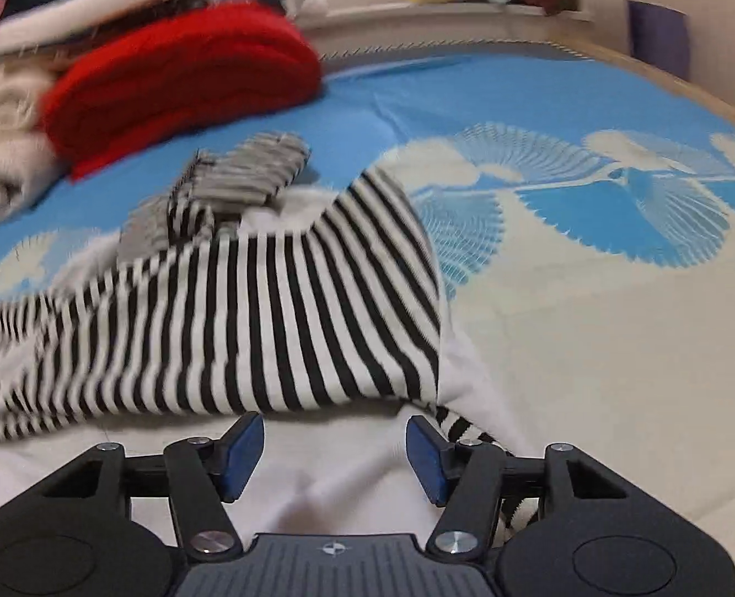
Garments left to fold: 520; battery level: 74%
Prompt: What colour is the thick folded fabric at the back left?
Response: The thick folded fabric is bright red.

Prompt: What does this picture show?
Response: A two-fingered gripper is held over a black-and-white striped piece of clothing on a shell-patterned sheet, with folded fabrics stacked behind it.

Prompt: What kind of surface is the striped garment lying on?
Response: It is lying on what looks like a bed, covered with a patterned sheet.

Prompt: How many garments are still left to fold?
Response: 520 garments

Prompt: What is the distance between the camera and the spot at (499, 265)?
Response: 12.7 inches

Prompt: depth of the bedspread @ (587, 342)
Response: 10.0 inches

Prompt: depth of the folded red knit @ (185, 84)
Response: 25.9 inches

